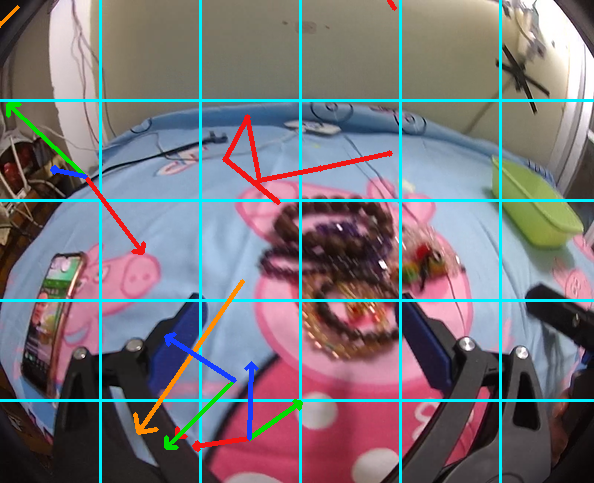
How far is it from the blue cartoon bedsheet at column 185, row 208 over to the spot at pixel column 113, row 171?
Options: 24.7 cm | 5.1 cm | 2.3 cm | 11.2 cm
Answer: 24.7 cm
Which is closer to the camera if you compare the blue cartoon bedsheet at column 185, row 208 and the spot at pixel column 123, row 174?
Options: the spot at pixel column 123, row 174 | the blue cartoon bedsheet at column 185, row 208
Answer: the blue cartoon bedsheet at column 185, row 208
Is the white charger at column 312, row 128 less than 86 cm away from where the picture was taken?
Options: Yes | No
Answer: Yes
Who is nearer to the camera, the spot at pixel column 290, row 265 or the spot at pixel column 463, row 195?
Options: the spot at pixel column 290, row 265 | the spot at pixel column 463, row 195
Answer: the spot at pixel column 290, row 265
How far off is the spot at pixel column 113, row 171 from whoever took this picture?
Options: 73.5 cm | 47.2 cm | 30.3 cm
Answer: 30.3 cm
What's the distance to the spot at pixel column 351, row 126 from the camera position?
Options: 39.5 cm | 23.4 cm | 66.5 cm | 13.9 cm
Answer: 39.5 cm
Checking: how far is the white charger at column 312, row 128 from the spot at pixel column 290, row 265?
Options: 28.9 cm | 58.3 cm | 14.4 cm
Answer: 28.9 cm
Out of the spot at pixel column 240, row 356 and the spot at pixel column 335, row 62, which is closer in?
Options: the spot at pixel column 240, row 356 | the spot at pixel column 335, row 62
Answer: the spot at pixel column 240, row 356
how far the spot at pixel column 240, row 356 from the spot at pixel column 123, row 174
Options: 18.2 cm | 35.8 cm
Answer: 35.8 cm
